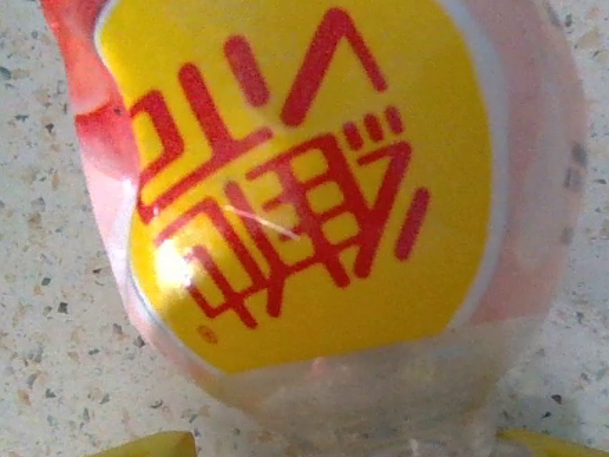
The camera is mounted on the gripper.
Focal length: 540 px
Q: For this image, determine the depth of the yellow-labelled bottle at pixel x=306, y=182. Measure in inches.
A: 1.9 inches
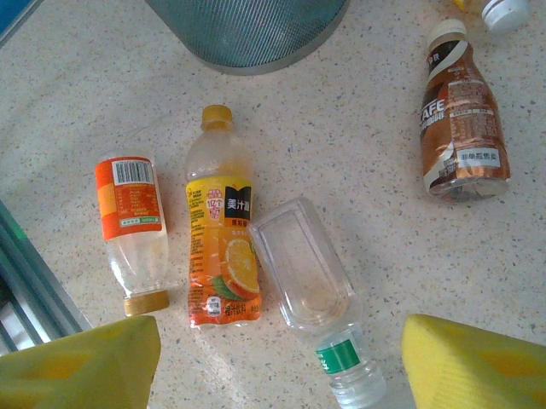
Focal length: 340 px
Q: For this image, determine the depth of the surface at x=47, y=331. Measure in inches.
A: 14.4 inches
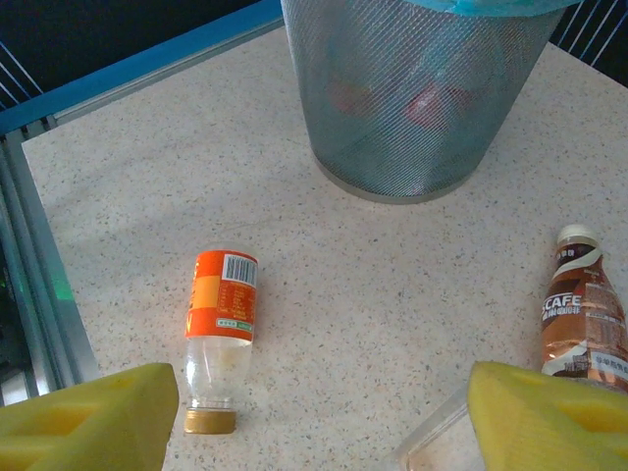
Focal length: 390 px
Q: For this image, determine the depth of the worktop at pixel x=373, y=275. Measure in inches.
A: 15.3 inches
